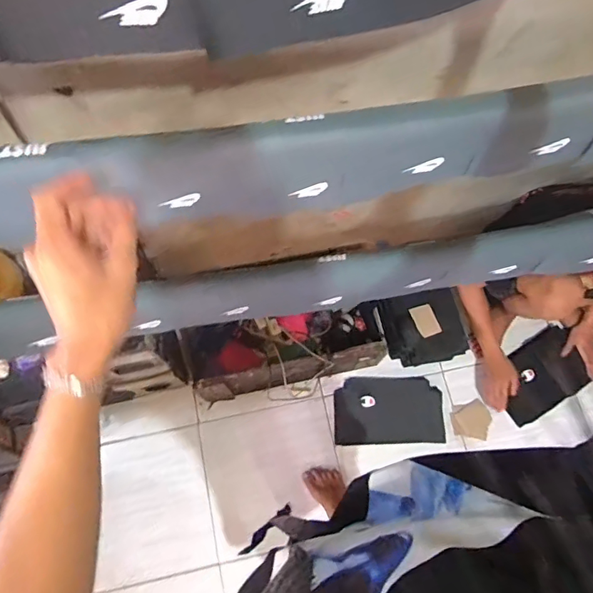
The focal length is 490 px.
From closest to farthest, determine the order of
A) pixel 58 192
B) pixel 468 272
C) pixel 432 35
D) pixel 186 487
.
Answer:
pixel 58 192 → pixel 432 35 → pixel 468 272 → pixel 186 487

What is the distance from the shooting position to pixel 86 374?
361mm

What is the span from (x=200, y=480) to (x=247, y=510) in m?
0.15

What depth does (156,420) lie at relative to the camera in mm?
1379

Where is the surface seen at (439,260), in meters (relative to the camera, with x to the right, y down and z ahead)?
(0.260, -0.065, 0.891)

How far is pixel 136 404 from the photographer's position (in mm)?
1372

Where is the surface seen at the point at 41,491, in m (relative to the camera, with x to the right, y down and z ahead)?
(-0.182, 0.140, 0.350)

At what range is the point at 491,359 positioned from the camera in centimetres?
138.3

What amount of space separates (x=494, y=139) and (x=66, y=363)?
0.58 m

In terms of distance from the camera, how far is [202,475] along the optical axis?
1377mm

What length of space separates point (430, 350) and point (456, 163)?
801 mm

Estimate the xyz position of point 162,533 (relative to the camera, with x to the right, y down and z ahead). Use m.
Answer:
(-0.348, 0.619, 1.276)

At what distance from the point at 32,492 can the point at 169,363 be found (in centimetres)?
92.9

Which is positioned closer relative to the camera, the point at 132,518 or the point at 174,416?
the point at 132,518

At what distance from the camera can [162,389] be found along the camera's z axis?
55.20 inches

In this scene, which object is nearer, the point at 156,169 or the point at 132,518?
the point at 156,169

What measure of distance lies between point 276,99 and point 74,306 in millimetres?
580

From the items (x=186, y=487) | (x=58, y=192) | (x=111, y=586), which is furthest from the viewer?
(x=186, y=487)

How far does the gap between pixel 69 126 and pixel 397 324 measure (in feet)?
3.23

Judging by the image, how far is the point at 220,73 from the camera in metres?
0.77

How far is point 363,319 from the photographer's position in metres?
1.49

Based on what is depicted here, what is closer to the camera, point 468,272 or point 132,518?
point 468,272

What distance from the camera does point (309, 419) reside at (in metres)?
1.43
